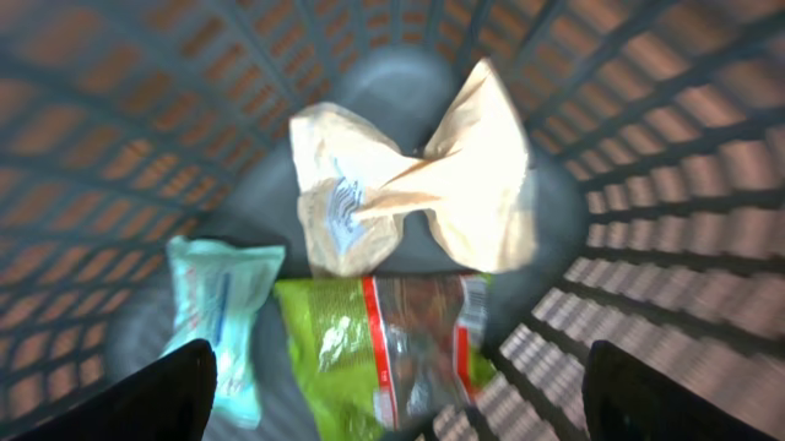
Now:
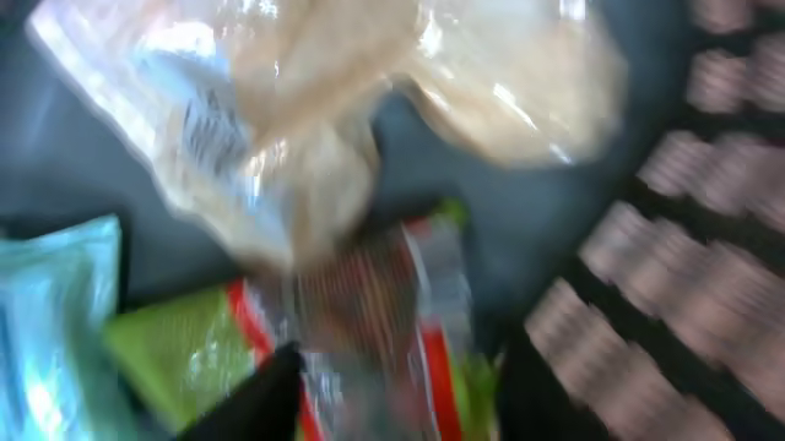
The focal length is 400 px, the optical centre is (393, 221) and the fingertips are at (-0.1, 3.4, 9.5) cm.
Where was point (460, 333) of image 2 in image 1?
[476, 334]
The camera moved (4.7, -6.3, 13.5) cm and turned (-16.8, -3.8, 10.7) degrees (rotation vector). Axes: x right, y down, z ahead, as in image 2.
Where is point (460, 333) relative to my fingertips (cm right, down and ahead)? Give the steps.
Same point in image 1: (476, 334)
Lens distortion: small
Corrected for the turn = (476, 334) rotated by (16.8, 3.8, -10.7) degrees = (509, 196)
Shift in y = 196 − 333 = -137 px
Pixels from centre = 196 − 221 = -25 px
Depth = (focal length × move down − pixels from centre × move ahead) ÷ shift = (400 × (-6.3) − (-25) × 13.5) ÷ (-137) = (-2520 − (-337.5)) ÷ (-137) = -2182.5 ÷ (-137) = 15.9 cm
Right of the camera = (x − centre x) × depth ÷ focal length = (460 − 393) × 15.9 ÷ 400 = 2.7 cm
Down from the camera = (y − centre y) × depth ÷ focal length = (333 − 221) × 15.9 ÷ 400 = 4.5 cm
From the fingertips = (right, down, depth) − fingertips = (2.7, 4.5, 15.9) − (-0.1, 3.4, 9.5) = (2.8, 1.1, 6.4) cm
Between the fingers? no
